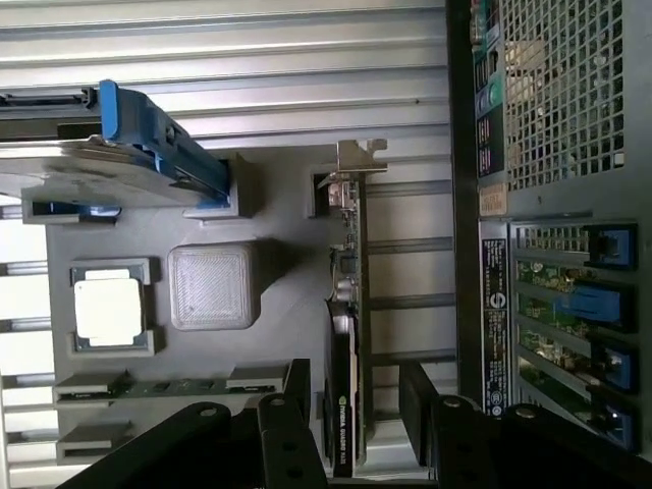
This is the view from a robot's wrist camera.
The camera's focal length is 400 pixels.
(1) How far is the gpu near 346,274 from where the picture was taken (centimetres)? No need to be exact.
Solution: I'd say 20 centimetres.
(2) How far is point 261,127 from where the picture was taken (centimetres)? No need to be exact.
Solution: I'd say 28 centimetres.
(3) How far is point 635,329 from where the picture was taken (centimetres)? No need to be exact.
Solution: I'd say 13 centimetres.
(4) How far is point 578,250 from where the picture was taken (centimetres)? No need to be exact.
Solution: I'd say 16 centimetres.
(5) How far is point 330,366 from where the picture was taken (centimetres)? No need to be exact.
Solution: I'd say 20 centimetres.
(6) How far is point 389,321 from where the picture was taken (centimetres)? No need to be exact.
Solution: I'd say 28 centimetres.
